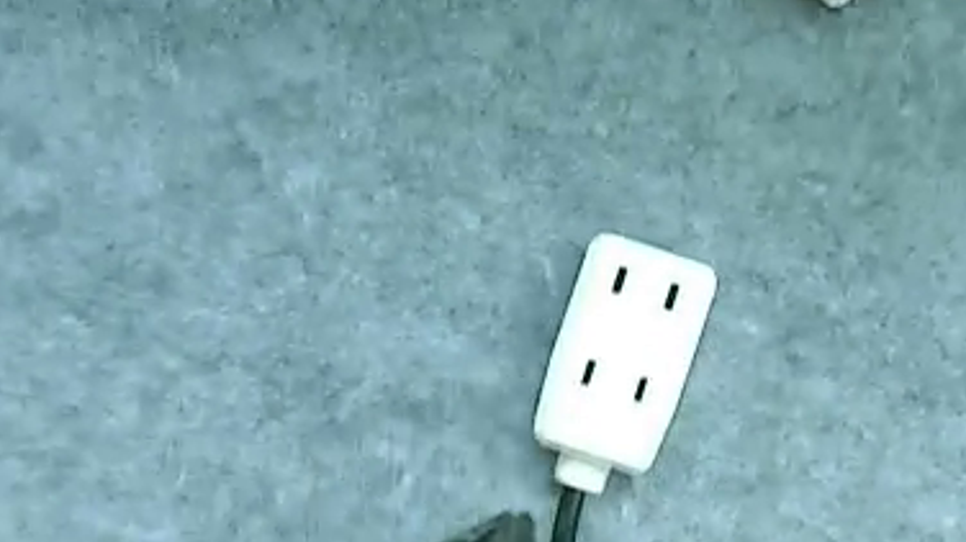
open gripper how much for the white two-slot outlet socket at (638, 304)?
30mm
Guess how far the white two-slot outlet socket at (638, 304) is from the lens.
255mm
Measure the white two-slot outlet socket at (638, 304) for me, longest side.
56mm
